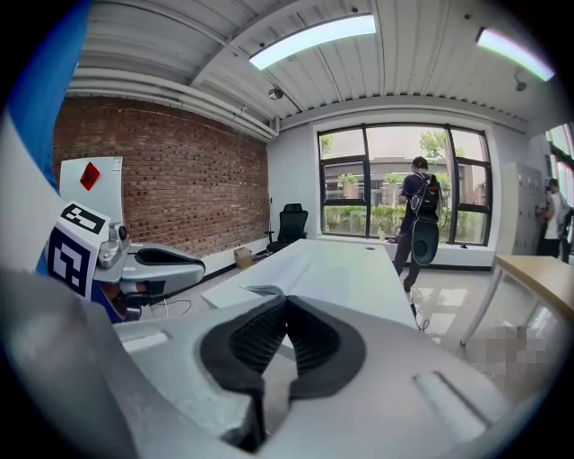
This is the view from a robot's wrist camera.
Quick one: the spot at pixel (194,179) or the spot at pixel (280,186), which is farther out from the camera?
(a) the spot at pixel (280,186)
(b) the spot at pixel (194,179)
(a)
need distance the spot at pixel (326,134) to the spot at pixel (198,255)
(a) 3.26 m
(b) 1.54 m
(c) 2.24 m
(a)
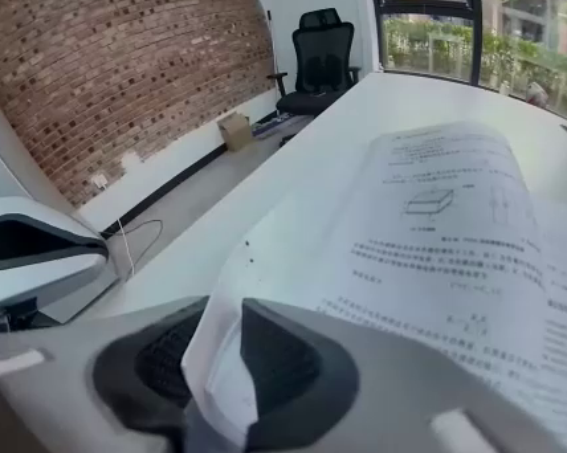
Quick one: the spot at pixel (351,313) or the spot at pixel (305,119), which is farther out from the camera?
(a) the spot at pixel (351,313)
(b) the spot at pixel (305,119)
(b)
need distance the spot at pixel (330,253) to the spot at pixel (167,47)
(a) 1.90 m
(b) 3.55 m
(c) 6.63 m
(a)
